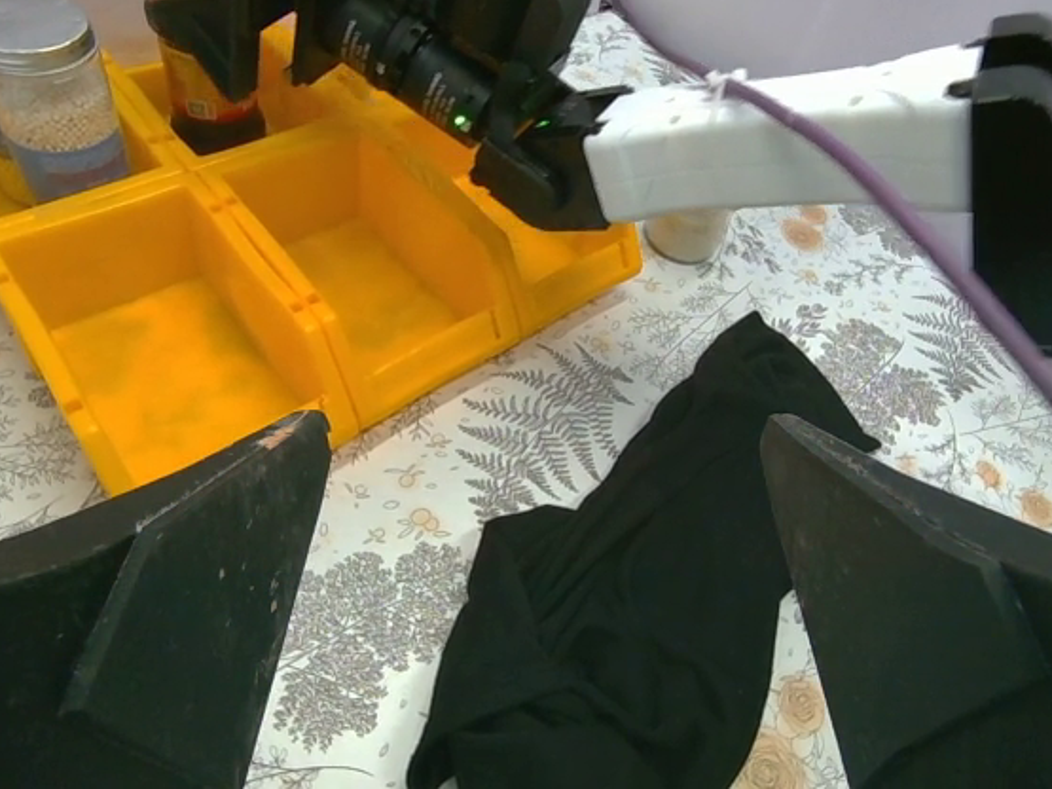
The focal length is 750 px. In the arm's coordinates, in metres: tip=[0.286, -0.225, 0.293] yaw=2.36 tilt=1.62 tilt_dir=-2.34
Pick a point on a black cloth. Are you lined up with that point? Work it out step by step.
Black cloth: pixel (643, 600)
Where the gripper would land if lowered vertically: (423, 744)
Offset right in the picture: about 0.109 m
Offset up in the picture: about 0.080 m
Picture right, in the arm's axes = (cos(yaw), sin(yaw)) = (cos(2.36), sin(2.36)) = (-0.710, 0.704)
Picture up, in the arm's axes = (-sin(yaw), cos(yaw)) = (-0.704, -0.710)
Move = offset right * picture right + offset up * picture up = 0.109 * (-0.710, 0.704) + 0.080 * (-0.704, -0.710) = (-0.134, 0.020) m
Goal = tip + move = (0.286, -0.225) + (-0.134, 0.020) = (0.152, -0.205) m
Length of the move = sqrt((-0.134)^2 + 0.020^2) = 0.135 m
Lined up (within 0.02 m)? 0.135 >= 0.02, so no
